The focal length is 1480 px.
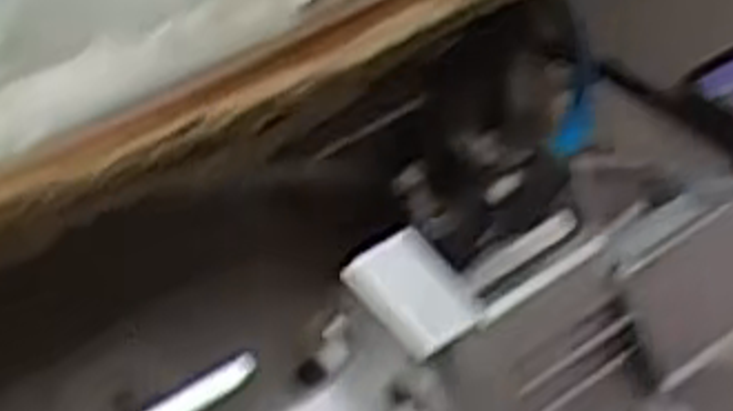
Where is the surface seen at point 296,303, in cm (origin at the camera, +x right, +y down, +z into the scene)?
(-2.4, 3.4, 52.0)

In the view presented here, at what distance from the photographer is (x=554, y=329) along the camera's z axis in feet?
1.361

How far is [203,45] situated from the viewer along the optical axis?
42.1cm

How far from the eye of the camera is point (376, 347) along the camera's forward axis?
0.445 m

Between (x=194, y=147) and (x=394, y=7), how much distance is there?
7.7cm

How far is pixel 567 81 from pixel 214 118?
257 millimetres

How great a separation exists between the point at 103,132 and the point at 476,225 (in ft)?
0.359

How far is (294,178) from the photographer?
17.62 inches

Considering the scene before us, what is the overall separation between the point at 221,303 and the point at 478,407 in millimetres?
127

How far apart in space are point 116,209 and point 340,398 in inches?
3.61

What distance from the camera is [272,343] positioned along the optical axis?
0.535 m

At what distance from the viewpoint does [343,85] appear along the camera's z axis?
1.415 ft

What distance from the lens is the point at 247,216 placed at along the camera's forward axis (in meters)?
0.458

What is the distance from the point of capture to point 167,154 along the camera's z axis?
406mm

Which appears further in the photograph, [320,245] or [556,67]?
[556,67]

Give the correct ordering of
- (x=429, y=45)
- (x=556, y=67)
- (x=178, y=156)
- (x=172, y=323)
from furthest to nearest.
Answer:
1. (x=556, y=67)
2. (x=172, y=323)
3. (x=429, y=45)
4. (x=178, y=156)

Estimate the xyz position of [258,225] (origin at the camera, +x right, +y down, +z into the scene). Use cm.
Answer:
(-3.3, 0.6, 46.6)

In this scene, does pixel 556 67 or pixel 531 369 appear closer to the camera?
pixel 531 369

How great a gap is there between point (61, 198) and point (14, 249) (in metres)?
0.019

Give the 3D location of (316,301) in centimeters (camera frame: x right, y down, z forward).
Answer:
(-1.7, 3.3, 52.0)

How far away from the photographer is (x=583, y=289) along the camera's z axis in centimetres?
41.9

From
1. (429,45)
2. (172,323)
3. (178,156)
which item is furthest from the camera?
(172,323)

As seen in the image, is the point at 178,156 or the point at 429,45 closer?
the point at 178,156
